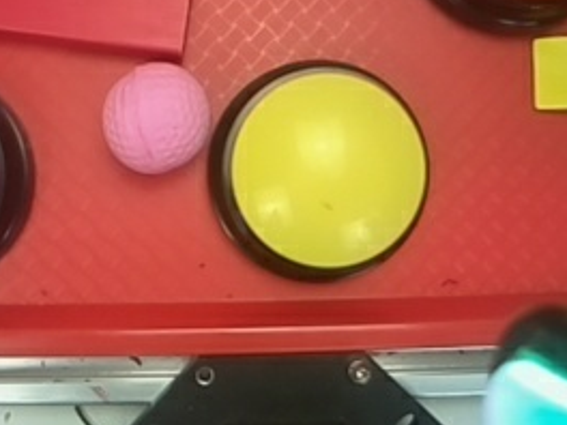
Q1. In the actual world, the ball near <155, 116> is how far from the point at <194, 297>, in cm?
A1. approximately 7.8 cm

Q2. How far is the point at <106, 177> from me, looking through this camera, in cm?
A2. approximately 28.0 cm

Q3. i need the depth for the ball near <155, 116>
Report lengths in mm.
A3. approximately 244 mm

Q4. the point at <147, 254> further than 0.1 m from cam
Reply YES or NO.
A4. YES

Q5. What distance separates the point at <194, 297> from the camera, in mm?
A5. approximately 283 mm

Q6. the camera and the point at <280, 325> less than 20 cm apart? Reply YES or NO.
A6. NO

